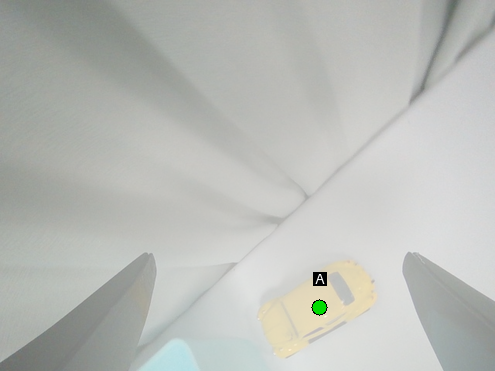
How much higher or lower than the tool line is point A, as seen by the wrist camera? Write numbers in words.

five inches down

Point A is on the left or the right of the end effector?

right

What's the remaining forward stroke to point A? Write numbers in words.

three inches

